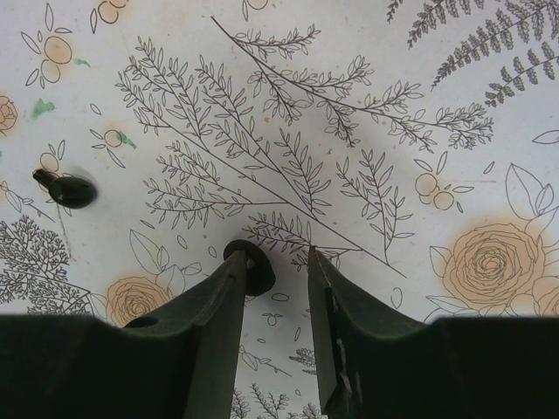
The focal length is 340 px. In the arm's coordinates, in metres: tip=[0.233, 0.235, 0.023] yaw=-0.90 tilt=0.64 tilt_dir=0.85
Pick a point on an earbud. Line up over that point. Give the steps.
Earbud: at (72, 192)
Where the gripper would land: (280, 248)
Offset right in the picture ≈ -0.093 m
Offset up in the picture ≈ 0.026 m
Picture right, in the arm's axes = (cos(yaw), sin(yaw)) = (cos(-0.90), sin(-0.90)) = (0.622, -0.783)
Picture up, in the arm's axes = (-sin(yaw), cos(yaw)) = (0.783, 0.622)
Move = offset right · picture right + offset up · picture up = -0.093 · (0.622, -0.783) + 0.026 · (0.783, 0.622) = (-0.037, 0.089) m
New position = tip + move = (0.233, 0.235) + (-0.037, 0.089) = (0.196, 0.324) m
Length of the move = √((-0.037)² + 0.089²) = 0.096 m
Lined up before moving (within 0.02 m)? 0.096 ≥ 0.02, so no
